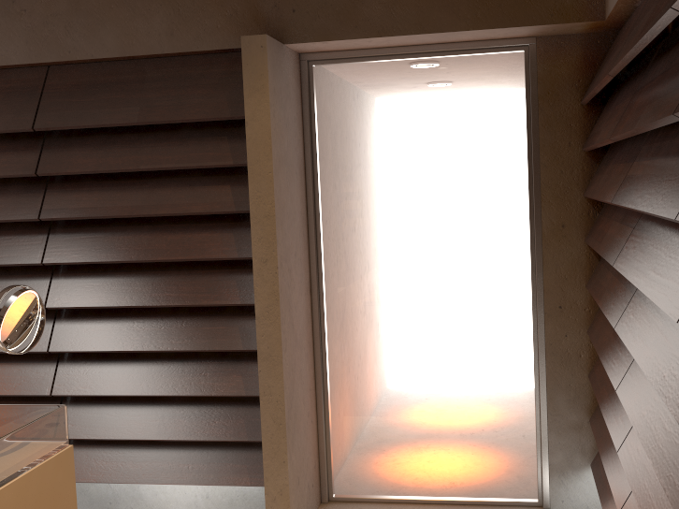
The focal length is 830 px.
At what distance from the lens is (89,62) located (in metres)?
3.61

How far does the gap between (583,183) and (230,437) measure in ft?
5.90

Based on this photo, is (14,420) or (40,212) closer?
(14,420)

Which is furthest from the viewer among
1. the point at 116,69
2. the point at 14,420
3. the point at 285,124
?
the point at 116,69

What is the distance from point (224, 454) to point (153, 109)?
1471mm

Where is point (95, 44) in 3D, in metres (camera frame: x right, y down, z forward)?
(-1.03, -0.89, 3.51)

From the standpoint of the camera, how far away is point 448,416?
3.63 m

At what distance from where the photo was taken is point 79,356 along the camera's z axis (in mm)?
3665

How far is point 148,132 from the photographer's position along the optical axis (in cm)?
351

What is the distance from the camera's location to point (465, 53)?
3.47 m

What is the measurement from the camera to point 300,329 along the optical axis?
349 cm

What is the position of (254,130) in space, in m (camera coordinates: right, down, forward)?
(-0.32, -0.47, 3.15)

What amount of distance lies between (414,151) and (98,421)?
1.79 meters

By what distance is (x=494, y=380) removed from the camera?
141 inches

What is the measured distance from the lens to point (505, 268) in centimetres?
353

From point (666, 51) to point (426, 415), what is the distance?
2.02m

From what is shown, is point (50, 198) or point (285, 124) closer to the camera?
point (285, 124)

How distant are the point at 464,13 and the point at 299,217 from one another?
1.07 meters

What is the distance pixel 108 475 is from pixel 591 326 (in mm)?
2143

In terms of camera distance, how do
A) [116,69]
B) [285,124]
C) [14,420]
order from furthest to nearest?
[116,69] > [285,124] > [14,420]

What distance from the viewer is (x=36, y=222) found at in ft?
12.0

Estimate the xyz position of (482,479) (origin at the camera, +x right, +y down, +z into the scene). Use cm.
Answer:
(62, 98, 363)

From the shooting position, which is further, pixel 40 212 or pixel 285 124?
pixel 40 212
